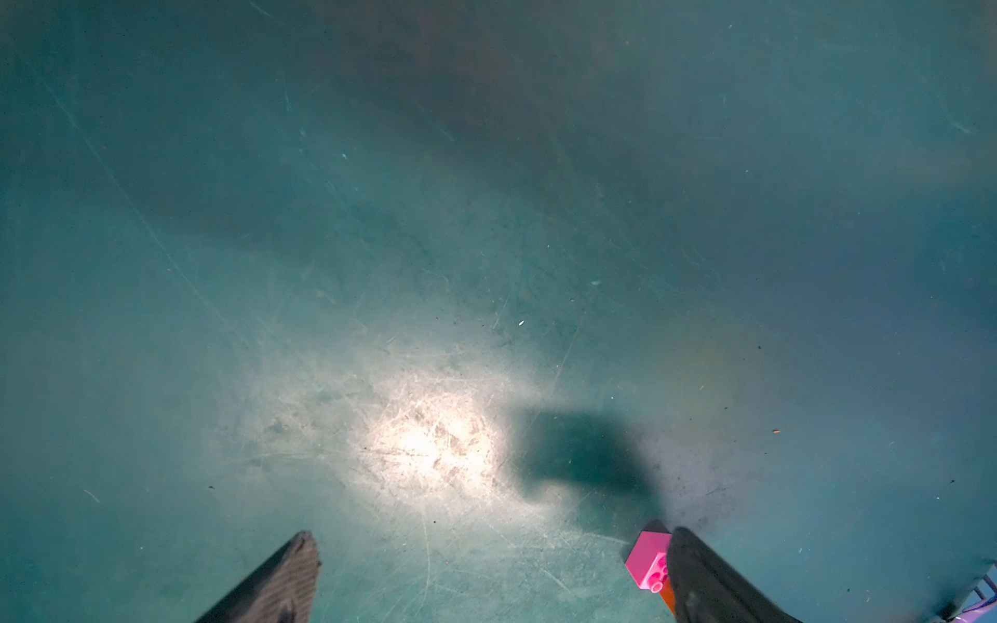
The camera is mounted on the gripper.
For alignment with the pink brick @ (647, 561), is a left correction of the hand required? nope
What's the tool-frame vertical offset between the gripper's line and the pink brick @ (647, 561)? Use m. down: 0.176 m
